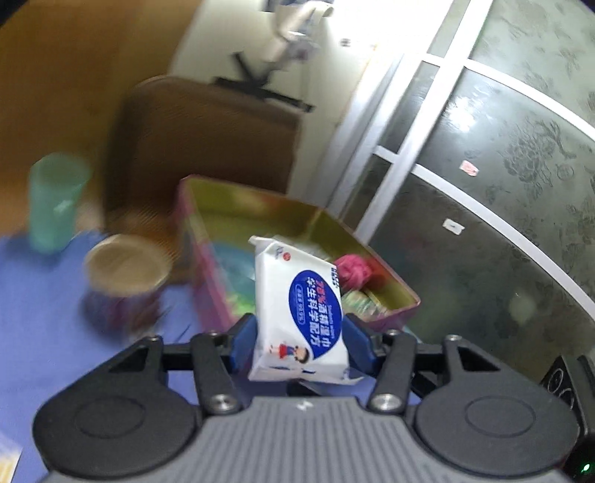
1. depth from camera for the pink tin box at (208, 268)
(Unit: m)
Approximately 0.252 m.
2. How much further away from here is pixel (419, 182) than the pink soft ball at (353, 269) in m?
Depth difference is 0.066 m.
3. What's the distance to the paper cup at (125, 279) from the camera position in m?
Somewhere near 0.211 m.
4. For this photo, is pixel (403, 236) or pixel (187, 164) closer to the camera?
Pixel (187, 164) is closest.
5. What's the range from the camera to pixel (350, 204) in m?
It's 0.667 m away.
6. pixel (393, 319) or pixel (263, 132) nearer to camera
The closer one is pixel (393, 319).
